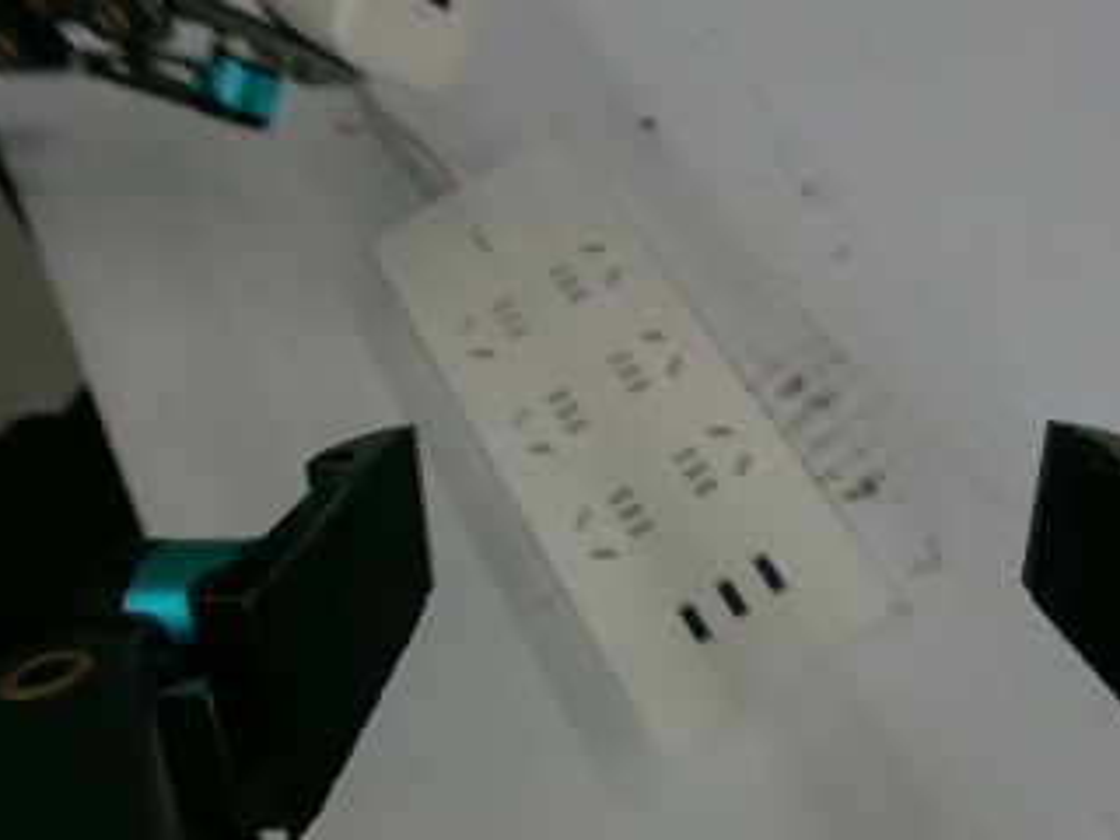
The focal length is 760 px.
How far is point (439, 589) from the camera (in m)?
0.274
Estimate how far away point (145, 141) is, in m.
0.351
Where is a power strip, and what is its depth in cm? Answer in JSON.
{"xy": [722, 582], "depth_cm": 23.7}
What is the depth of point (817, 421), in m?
0.281
